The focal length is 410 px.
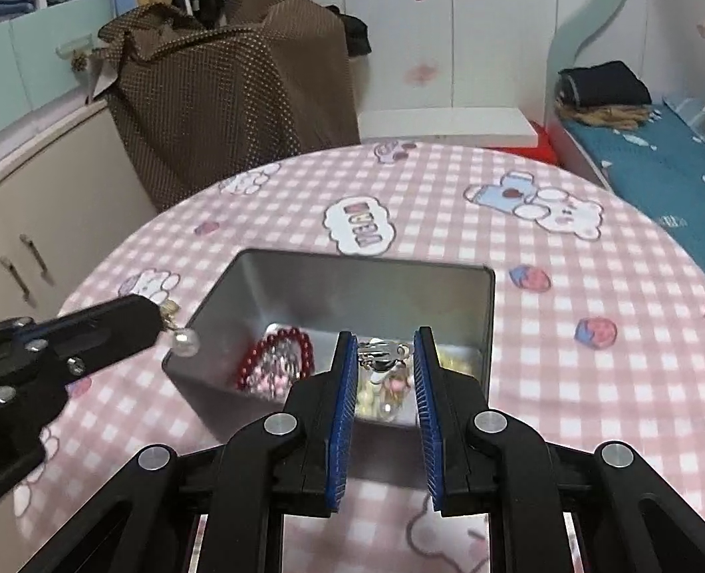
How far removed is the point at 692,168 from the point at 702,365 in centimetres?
113.1

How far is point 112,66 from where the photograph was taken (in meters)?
0.791

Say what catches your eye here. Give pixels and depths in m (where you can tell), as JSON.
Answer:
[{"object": "small silver earring", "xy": [380, 353]}, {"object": "pearl drop earring", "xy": [183, 337]}, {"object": "tin box", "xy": [322, 263], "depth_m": 0.228}, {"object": "table", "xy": [621, 391], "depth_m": 0.200}]

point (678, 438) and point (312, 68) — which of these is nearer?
point (678, 438)

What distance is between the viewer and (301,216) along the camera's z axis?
38.8 centimetres

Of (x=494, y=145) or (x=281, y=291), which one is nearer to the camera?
(x=281, y=291)

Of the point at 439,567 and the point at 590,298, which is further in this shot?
the point at 590,298

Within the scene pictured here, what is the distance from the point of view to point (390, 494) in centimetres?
18.6

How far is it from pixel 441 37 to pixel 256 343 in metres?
1.460

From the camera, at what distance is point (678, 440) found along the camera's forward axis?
16.5 cm

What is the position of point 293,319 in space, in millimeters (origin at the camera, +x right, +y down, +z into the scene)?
(-39, 22, 271)

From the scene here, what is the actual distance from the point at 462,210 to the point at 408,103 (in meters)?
1.315

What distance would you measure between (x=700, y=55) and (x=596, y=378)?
182.8 cm

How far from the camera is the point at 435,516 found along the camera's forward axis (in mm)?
173

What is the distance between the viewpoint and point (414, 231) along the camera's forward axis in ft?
1.136

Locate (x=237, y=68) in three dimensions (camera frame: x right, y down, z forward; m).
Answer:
(-0.250, -0.448, 0.754)

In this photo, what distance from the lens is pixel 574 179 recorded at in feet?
1.237

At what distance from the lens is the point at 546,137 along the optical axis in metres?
1.340
